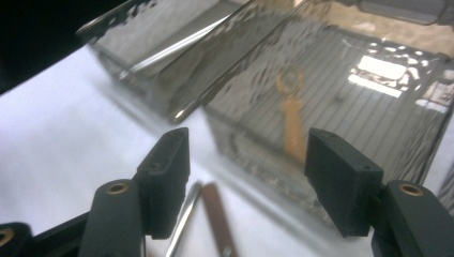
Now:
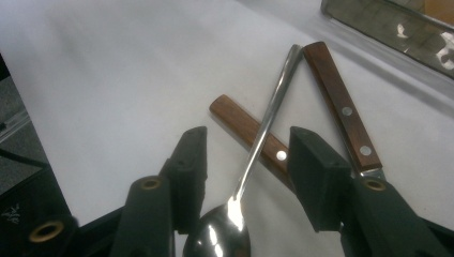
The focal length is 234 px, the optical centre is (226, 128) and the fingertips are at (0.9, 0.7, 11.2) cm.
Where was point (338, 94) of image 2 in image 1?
[223, 236]
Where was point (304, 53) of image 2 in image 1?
[202, 191]
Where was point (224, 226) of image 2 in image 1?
out of view
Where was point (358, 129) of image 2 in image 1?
out of view
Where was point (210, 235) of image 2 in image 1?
out of view
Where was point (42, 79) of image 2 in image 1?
out of view
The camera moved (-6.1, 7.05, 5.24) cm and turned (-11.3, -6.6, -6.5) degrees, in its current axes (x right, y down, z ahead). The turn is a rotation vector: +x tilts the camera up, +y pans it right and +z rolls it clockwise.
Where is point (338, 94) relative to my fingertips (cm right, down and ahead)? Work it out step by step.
In image 1: (223, 236)
Lens distortion: small
With the camera's turn undone = (223, 236) rotated by (11.3, 6.6, 6.5) degrees = (240, 185)
Shift in x = 240 - 338 = -98 px
Pixels from centre = 240 - 226 = 14 px
Depth = (focal length * move right - pixels from centre * move ahead) / shift = (234 * (-6.1) - 14 * 5.24) / (-98) = (-1427.4 - 73.36) / (-98) = -1500.76 / (-98) = 15.3 cm
Right of the camera = (x - centre x) * depth / focal length = (338 - 226) * 15.3 / 234 = 7.3 cm
Down from the camera = (y - centre y) * depth / focal length = (94 - 128) * 15.3 / 234 = -2.2 cm
Offset = (right, down, depth) - fingertips = (7.3, -2.2, 15.3) - (0.9, 0.7, 11.2) = (6.4, -2.9, 4.1) cm
Would the fingertips close on that exact spot? no
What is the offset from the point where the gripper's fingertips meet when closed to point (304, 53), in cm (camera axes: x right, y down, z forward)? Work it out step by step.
In image 1: (202, 191)
Lens distortion: small
With the camera's turn undone = (202, 191) rotated by (11.3, 6.6, 6.5) degrees = (225, 142)
Shift in y = 142 - 53 = 89 px
Pixels from centre = 142 - 128 = 14 px
Depth = (focal length * move down - pixels from centre * move ahead) / shift = (234 * 7.05 - 14 * 5.24) / 89 = (1649.7 - 73.36) / 89 = 1576.34 / 89 = 17.7 cm
Right of the camera = (x - centre x) * depth / focal length = (304 - 226) * 17.7 / 234 = 5.9 cm
Down from the camera = (y - centre y) * depth / focal length = (53 - 128) * 17.7 / 234 = -5.7 cm
Offset = (right, down, depth) - fingertips = (5.9, -5.7, 17.7) - (0.9, 0.7, 11.2) = (5.0, -6.4, 6.5) cm
Would the fingertips close on that exact spot? no
